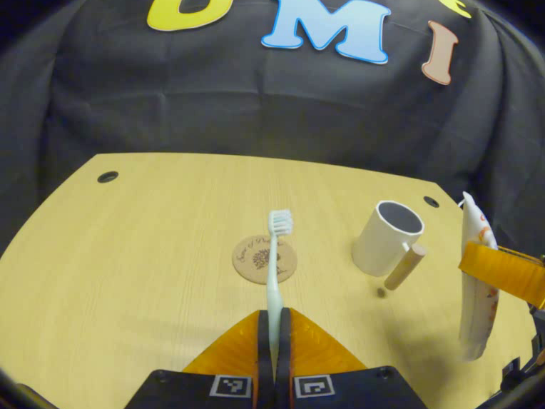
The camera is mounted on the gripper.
> Does pixel (245, 79) appear deeper in the image than pixel (267, 367)?
yes
> Please estimate how far pixel (267, 367) lies from pixel (317, 258).
12.3 inches
> Depth to pixel (317, 258), please.
14.6 inches
> camera to pixel (99, 282) distance pls
10.0 inches
> How far away from the viewer does pixel (347, 125) sit?
28.4 inches
> What is the distance between the camera and pixel (420, 334)?
9.4 inches
> Pixel (288, 316) — depth?
4.8 inches
